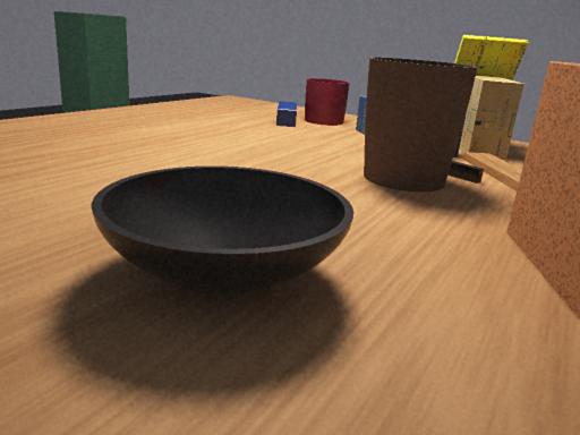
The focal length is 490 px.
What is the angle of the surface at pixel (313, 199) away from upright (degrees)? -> About 24°.
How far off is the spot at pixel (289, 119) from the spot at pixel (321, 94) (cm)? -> About 6.8cm.
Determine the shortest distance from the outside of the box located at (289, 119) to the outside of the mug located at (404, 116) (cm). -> About 19.4cm.
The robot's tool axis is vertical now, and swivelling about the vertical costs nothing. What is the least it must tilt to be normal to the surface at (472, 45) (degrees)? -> About 62°.
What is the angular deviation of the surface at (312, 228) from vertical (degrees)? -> About 44°.
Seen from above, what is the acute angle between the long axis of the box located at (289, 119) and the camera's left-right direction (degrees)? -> About 89°.
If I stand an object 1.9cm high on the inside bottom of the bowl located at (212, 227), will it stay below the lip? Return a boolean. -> True
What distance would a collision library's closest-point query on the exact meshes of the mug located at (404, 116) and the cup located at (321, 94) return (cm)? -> About 21.0cm.
